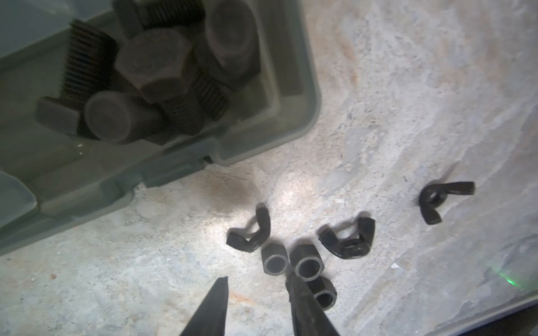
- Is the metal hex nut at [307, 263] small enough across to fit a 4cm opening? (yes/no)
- yes
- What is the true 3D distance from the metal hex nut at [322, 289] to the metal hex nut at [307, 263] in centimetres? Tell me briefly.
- Estimated: 2.5cm.
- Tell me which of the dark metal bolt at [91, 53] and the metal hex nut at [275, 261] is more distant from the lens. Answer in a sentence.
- It's the metal hex nut.
